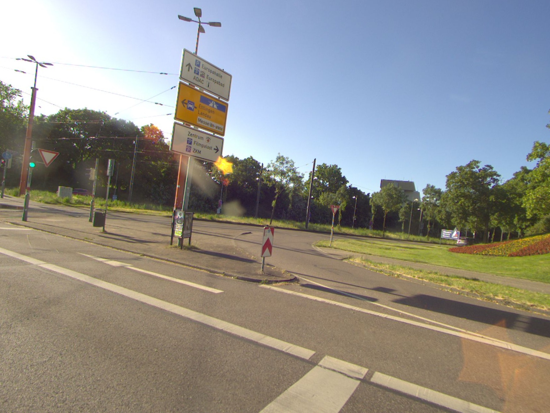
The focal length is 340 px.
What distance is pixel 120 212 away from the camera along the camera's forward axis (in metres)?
30.6

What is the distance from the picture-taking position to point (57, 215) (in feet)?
68.7

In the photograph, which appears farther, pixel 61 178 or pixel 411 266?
pixel 61 178

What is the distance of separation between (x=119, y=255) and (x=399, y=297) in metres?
7.72

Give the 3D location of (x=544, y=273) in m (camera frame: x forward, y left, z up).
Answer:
(18.05, -14.32, -3.43)

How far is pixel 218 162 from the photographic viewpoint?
1257 cm

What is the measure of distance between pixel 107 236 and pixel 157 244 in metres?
2.57

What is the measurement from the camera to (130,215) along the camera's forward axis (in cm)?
2908

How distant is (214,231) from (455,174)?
27.3 metres

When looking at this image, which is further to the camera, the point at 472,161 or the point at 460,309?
the point at 472,161

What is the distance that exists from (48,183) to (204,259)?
2176 inches

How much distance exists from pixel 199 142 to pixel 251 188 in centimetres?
5645

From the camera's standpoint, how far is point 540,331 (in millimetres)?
6827

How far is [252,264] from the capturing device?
33.3 feet

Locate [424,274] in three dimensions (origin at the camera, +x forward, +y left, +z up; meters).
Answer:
(13.45, -5.92, -2.60)

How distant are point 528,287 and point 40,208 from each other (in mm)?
29389

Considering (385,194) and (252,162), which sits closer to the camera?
(385,194)

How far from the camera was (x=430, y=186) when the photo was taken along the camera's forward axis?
2200 inches

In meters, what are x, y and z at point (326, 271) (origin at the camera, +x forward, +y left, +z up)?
(11.54, -1.74, -2.13)

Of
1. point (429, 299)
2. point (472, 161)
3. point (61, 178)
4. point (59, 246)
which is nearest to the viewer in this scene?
point (429, 299)

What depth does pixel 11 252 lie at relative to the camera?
7897mm

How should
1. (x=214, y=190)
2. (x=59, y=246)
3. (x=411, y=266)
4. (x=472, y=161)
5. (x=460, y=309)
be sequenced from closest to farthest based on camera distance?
(x=460, y=309) → (x=59, y=246) → (x=411, y=266) → (x=472, y=161) → (x=214, y=190)

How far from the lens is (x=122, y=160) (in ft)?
175
